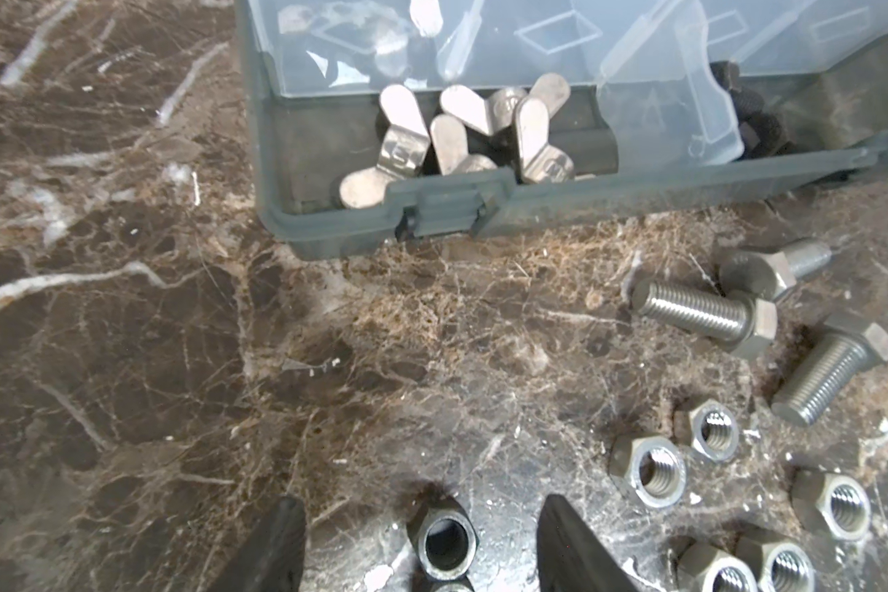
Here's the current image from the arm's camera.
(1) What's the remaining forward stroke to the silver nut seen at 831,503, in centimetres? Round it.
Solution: about 6 cm
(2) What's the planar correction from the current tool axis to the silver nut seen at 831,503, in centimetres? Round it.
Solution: 18 cm right, then 7 cm down
